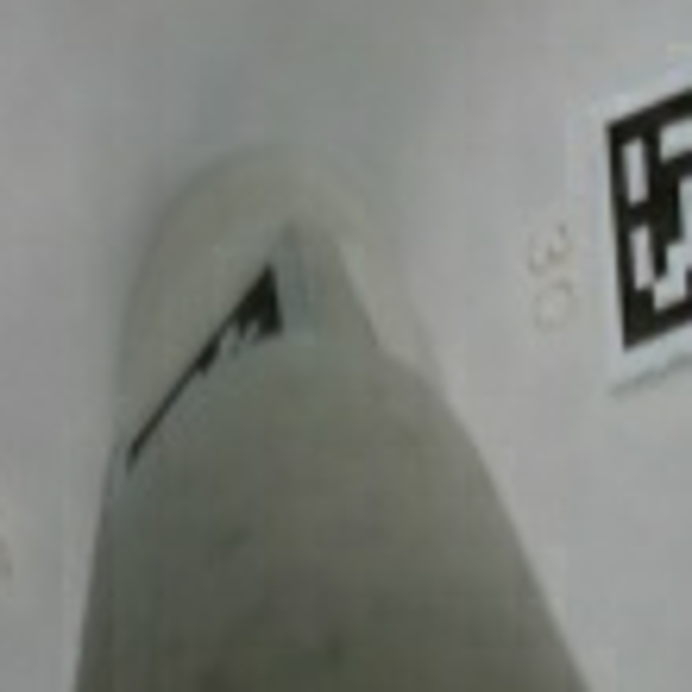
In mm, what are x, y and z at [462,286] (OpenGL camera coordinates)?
(17, 5, -149)

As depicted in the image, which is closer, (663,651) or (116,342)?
(116,342)

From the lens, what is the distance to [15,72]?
5.24 inches

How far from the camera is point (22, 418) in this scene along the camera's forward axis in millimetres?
141

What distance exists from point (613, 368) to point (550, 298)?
1.2cm

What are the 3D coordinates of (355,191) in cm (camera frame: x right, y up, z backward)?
(0.1, 1.3, -14.4)

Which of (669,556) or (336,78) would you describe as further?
(669,556)

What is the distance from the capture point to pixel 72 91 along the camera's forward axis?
135 mm

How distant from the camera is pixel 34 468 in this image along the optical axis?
0.14 meters

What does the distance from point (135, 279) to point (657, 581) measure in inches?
3.39

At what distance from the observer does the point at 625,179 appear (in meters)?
0.15

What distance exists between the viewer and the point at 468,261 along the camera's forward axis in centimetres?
14.8

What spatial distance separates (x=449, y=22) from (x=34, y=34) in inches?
2.28

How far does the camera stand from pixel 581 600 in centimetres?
16.0

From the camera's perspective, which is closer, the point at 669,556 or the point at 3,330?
the point at 3,330

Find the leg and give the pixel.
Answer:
(317, 682)

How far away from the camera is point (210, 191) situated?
136mm
